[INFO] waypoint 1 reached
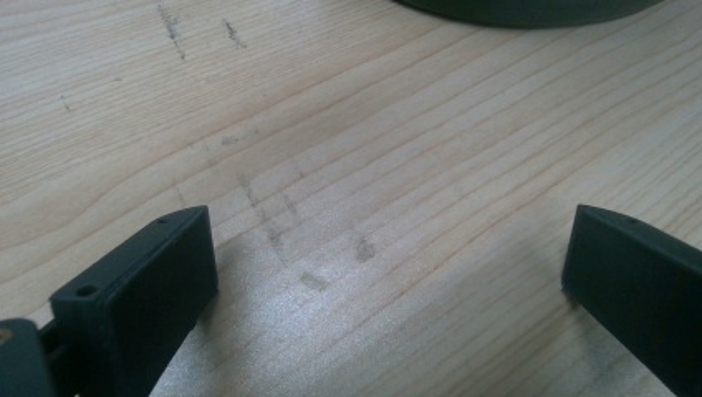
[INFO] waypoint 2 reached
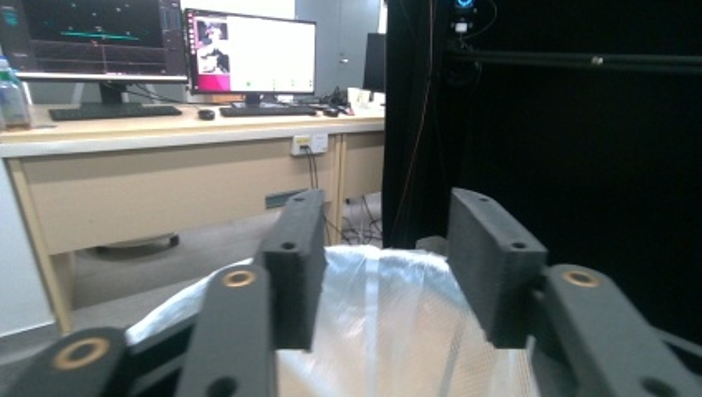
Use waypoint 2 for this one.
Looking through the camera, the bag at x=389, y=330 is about 27.8 cm away.
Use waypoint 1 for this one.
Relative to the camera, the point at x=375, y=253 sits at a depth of 10.0 cm.
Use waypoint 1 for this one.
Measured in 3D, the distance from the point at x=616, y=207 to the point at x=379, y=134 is 7.5 cm.
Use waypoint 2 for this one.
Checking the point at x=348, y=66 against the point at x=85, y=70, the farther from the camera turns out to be the point at x=348, y=66.
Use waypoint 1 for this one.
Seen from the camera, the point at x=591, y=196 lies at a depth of 10.8 cm.
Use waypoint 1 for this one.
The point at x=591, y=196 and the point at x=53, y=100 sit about 18.0 cm from each other.
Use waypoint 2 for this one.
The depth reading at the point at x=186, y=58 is 155.5 cm.
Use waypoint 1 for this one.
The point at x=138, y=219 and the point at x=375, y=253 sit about 7.0 cm from each other.
